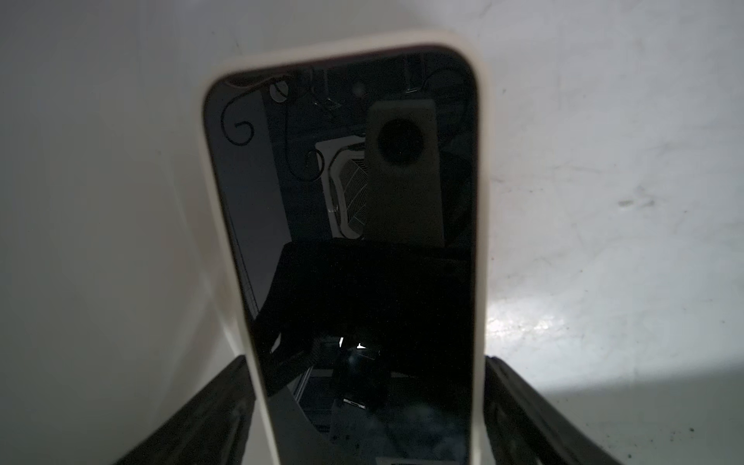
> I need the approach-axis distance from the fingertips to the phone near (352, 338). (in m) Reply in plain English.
In the gripper's forward direction, the gap from the tips to the phone near (352, 338) measures 0.013 m.
